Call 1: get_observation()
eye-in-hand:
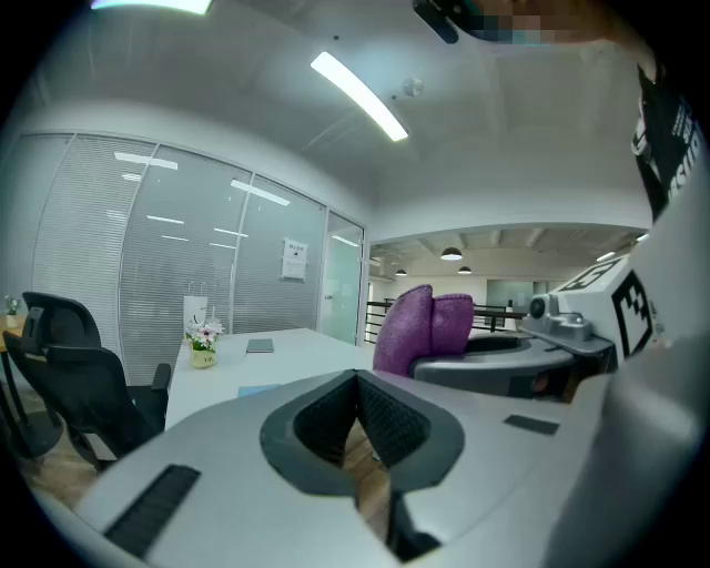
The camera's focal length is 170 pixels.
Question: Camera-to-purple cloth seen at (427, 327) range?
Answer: Approximately 0.10m.

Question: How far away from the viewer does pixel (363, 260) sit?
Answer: Roughly 3.00m from the viewpoint.

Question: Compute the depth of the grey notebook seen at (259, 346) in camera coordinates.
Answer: Roughly 0.89m.

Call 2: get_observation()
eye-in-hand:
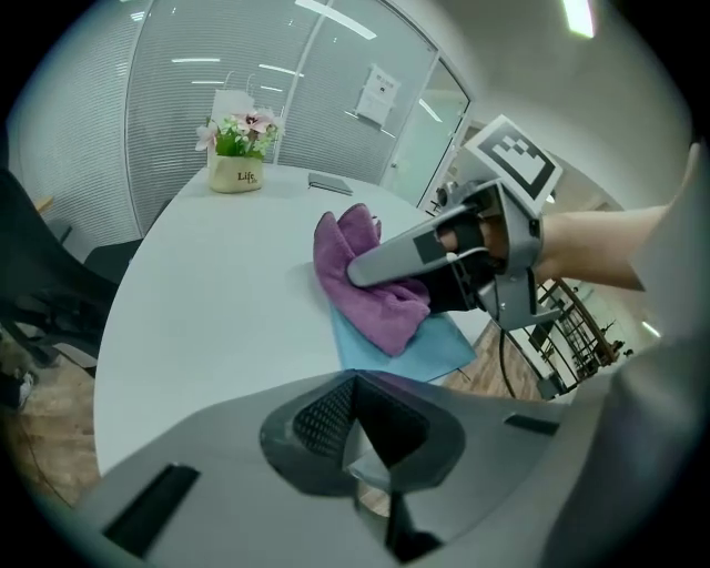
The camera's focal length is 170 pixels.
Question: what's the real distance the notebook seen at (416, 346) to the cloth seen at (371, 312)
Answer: About 0.06m.

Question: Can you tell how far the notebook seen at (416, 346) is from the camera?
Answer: Looks like 0.15m.

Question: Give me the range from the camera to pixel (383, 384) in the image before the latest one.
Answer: Approximately 0.09m.

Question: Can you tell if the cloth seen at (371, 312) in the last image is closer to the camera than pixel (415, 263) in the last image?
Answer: no

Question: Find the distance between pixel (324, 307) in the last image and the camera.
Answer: 0.15m.

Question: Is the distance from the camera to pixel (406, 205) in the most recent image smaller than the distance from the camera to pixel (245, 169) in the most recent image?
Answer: no

